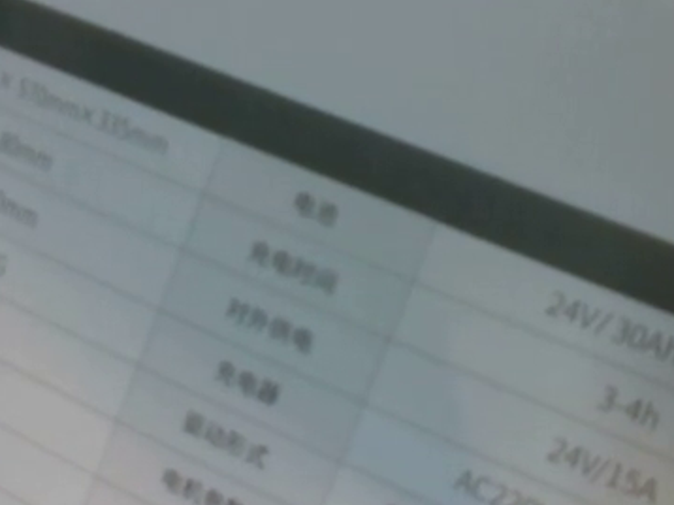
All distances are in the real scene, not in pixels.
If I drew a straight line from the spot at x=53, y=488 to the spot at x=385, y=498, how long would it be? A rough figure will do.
Around 2 inches
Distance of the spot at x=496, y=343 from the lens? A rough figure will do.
Around 5 inches
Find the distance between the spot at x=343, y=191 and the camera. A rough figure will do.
Around 6 inches
